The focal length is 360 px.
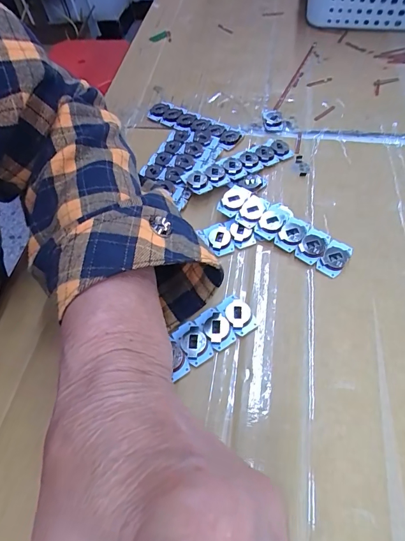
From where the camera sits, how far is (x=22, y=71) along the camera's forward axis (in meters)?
0.21

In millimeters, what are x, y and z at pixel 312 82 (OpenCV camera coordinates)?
(122, -209, 398)

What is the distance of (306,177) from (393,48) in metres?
0.24

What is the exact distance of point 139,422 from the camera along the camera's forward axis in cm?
12.6

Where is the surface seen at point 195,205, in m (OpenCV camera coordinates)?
(-0.006, -0.055, 0.307)

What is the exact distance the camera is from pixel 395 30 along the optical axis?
444 millimetres

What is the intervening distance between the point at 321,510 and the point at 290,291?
13.1 centimetres

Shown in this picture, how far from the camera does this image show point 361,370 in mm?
224

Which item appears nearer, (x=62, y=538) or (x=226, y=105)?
(x=62, y=538)

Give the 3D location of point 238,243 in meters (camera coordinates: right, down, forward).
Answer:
(0.028, -0.021, 0.281)

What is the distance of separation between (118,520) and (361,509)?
0.15 metres

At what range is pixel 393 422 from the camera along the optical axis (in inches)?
8.19

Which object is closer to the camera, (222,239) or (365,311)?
(365,311)

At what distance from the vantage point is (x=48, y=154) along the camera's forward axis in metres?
0.23

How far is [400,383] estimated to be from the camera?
0.22 m

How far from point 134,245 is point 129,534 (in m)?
0.12

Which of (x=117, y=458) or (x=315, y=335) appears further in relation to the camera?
(x=315, y=335)

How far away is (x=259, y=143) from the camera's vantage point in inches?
13.45

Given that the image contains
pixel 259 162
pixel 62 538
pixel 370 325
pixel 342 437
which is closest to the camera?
pixel 62 538

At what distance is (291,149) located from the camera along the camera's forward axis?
0.33m

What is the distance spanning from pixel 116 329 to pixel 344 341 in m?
0.15

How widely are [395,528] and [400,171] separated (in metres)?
0.26

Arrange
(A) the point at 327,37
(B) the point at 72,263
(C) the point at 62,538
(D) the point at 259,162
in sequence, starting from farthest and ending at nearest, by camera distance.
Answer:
(A) the point at 327,37 → (D) the point at 259,162 → (B) the point at 72,263 → (C) the point at 62,538
